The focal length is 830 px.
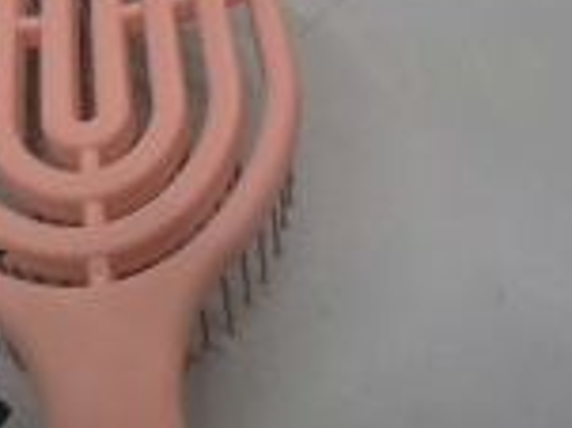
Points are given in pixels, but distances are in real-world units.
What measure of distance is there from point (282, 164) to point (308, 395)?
4.2cm

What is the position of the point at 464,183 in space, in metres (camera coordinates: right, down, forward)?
(0.039, -0.007, 0.177)

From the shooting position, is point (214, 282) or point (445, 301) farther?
point (445, 301)

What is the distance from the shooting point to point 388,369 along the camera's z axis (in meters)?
0.15

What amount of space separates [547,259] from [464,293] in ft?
0.07

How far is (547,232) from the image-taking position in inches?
6.68

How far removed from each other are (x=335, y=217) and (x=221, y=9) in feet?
0.16

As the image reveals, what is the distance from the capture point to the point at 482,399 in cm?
14.5

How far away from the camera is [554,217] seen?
0.17 meters

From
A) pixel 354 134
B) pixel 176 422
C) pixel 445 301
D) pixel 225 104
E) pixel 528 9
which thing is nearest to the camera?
pixel 176 422

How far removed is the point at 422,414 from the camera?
0.14 meters

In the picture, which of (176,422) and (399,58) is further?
(399,58)

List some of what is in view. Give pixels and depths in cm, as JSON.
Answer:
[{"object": "brush", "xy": [81, 89], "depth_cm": 14.5}]

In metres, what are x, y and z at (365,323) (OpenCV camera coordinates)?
(0.015, 0.020, 0.153)

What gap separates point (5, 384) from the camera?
0.443 ft

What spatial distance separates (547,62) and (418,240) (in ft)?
0.23

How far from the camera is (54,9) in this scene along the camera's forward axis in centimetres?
15.2

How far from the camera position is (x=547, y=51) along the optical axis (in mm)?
207
